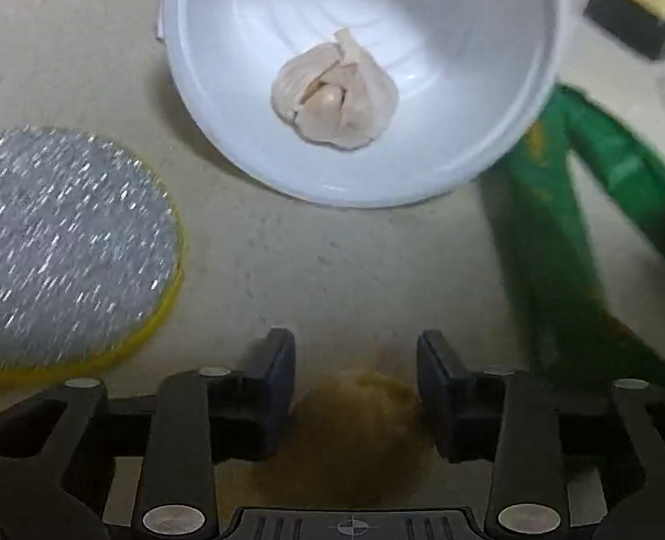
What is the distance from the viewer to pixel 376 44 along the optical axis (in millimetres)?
264

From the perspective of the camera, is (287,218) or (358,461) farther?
(287,218)

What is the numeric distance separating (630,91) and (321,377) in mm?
343

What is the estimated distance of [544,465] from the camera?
74 millimetres

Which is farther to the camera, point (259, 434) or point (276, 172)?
point (276, 172)

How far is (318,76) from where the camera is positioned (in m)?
0.242

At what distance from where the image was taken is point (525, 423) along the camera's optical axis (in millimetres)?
85

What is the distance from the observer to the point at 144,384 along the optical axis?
0.171 m

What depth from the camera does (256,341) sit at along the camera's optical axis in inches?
7.51

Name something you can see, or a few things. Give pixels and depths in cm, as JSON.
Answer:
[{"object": "white bowl", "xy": [361, 22], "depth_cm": 25.9}]

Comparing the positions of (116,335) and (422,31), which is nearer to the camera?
(116,335)

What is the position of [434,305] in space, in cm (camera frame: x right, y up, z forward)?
(3.7, -1.3, 21.7)

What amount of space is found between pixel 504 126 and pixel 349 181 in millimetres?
67

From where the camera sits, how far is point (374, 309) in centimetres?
21.0

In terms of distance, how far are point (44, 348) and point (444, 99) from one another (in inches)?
7.36

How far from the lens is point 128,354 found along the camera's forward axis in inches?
6.90

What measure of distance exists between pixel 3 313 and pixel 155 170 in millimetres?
93

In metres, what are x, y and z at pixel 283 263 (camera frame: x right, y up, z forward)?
(-0.017, 0.002, 0.214)
